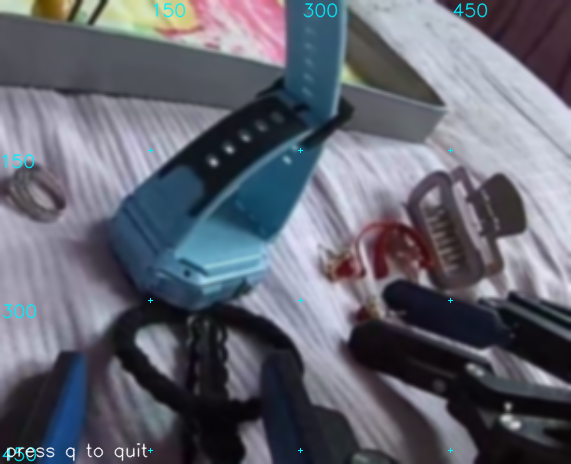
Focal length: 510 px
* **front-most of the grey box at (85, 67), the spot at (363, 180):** The grey box at (85, 67)
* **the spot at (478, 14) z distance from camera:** 118.2 centimetres
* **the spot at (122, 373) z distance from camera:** 11.5 centimetres
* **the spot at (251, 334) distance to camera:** 15.5 centimetres
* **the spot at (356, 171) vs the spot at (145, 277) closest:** The spot at (145, 277)
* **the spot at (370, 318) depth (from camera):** 19.5 centimetres
